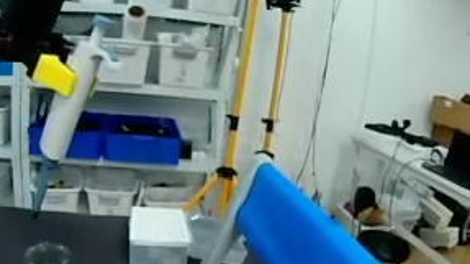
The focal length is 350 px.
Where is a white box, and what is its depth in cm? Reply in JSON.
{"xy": [161, 240], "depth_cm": 56.9}
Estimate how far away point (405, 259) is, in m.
1.466
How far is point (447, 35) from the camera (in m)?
2.567
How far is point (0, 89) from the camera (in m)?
2.076
